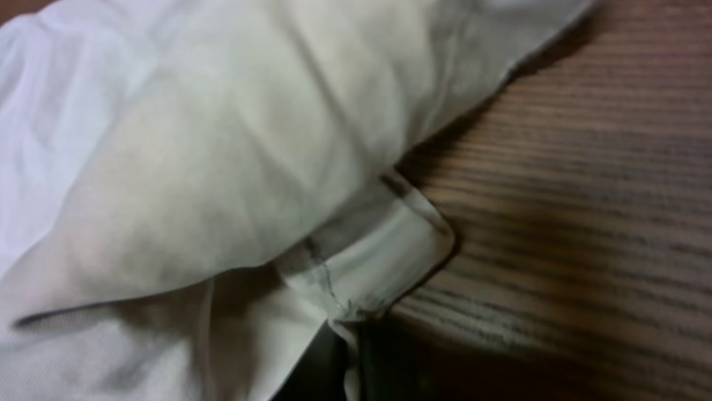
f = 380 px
Prompt: If I'm looking through this camera, how far away is pixel (x=84, y=46)?
Response: 16.8 cm

Prompt: If I'm looking through this camera, how far away is pixel (x=409, y=381)?
Response: 6.2 cm

Prompt: If I'm looking through this camera, how far away is pixel (x=640, y=36)?
Response: 9.0 cm

Prompt: If I'm looking through this camera, how far away is pixel (x=498, y=328)?
Response: 8.9 cm

Prompt: If I'm looking through this camera, how far away is pixel (x=259, y=354)?
Response: 10.5 cm

Prompt: If I'm looking through this camera, how far away is pixel (x=608, y=179)?
Response: 8.6 cm

